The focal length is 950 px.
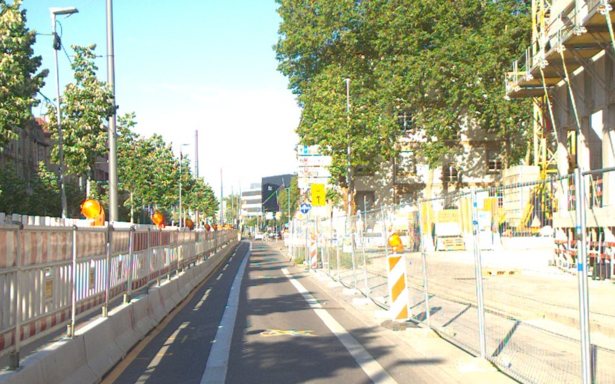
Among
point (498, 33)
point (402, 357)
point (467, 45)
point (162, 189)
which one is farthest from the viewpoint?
point (498, 33)

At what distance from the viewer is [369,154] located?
71.5m

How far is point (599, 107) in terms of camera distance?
3601 centimetres

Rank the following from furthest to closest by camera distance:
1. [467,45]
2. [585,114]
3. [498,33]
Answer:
[498,33]
[467,45]
[585,114]

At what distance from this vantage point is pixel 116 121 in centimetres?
3283

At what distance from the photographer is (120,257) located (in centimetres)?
1228

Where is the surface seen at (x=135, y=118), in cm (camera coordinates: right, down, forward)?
(-694, -282, 3822)

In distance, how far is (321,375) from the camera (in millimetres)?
10492

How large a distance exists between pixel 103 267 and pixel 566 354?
18.8 ft

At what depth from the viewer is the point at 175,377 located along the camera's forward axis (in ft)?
32.9

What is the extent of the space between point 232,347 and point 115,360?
2447mm

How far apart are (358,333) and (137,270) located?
3.63m

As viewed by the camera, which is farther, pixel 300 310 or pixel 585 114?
pixel 585 114

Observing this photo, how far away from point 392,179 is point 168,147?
107ft

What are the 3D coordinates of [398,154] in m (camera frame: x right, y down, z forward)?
(7.34, -2.82, 77.21)

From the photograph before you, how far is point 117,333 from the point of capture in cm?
1161

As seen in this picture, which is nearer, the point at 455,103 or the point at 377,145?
the point at 455,103

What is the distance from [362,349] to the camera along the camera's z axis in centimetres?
1281

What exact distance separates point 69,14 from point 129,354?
12.5m

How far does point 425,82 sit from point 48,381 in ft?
195

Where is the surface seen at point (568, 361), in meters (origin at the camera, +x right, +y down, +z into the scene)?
(3.07, 1.91, 11.20)

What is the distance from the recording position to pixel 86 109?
27700 mm
